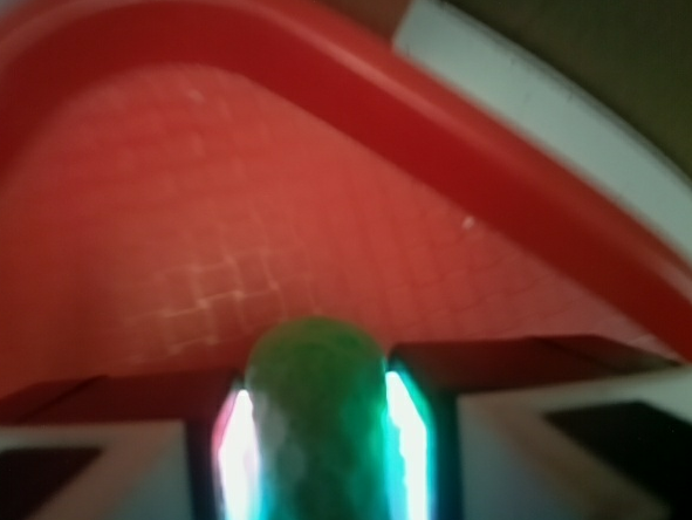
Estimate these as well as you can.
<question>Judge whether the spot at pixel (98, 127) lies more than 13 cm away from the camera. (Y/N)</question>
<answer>N</answer>
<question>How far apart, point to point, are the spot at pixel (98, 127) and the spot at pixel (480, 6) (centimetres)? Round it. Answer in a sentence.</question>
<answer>The 3D distance between the spot at pixel (98, 127) and the spot at pixel (480, 6) comes to 11 cm.</answer>
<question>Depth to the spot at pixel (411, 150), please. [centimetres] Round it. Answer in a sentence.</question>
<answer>Seen from the camera, the spot at pixel (411, 150) lies at a depth of 9 cm.</answer>
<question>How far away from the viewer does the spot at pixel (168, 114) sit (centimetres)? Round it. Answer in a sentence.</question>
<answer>The estimated depth of the spot at pixel (168, 114) from the camera is 9 cm.</answer>
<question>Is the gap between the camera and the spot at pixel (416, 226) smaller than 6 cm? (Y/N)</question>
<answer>N</answer>
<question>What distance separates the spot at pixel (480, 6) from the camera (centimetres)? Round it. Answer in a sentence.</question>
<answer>The depth of the spot at pixel (480, 6) is 11 cm.</answer>
